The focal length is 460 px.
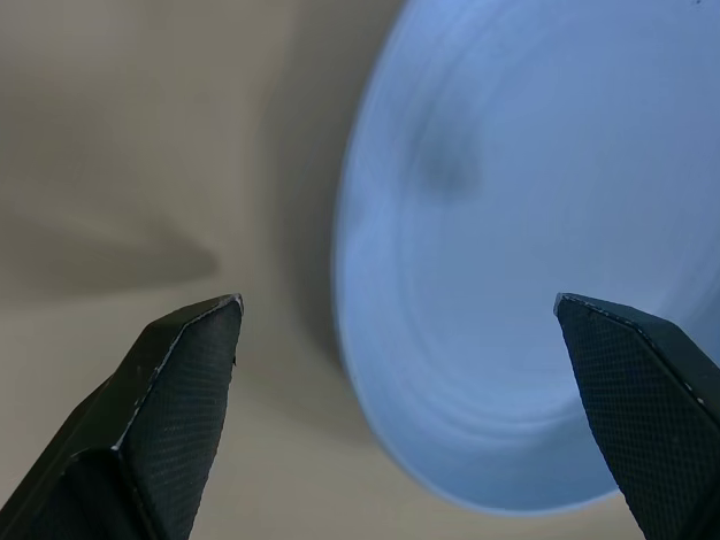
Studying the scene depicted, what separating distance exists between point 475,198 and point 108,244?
0.092 meters

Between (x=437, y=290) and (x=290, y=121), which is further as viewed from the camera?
(x=437, y=290)

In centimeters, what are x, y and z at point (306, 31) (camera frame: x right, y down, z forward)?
(-1.2, -5.2, 9.8)

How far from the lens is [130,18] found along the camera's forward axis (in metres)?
0.087

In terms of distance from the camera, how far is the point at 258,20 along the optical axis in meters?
0.095

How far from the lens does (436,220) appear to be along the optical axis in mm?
123

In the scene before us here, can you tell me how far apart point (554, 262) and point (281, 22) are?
4.14 inches

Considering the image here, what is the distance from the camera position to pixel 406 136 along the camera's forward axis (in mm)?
109

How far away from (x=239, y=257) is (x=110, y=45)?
1.99 inches

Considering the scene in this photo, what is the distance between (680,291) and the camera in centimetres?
17.8

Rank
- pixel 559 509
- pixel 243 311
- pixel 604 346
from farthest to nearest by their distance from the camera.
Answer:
pixel 559 509 > pixel 243 311 > pixel 604 346

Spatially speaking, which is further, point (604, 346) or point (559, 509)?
point (559, 509)

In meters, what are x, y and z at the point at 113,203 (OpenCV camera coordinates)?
(-0.053, -0.014, 0.097)

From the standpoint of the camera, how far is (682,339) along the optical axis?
0.238 feet

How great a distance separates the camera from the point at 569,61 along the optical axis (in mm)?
122

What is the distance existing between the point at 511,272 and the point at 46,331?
123 mm

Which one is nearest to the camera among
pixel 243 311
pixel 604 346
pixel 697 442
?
pixel 697 442

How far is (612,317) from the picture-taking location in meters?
0.082

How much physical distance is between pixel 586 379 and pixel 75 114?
11.5cm

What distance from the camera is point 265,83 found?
99 mm

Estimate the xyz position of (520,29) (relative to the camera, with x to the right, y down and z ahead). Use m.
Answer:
(0.040, -0.060, 0.113)
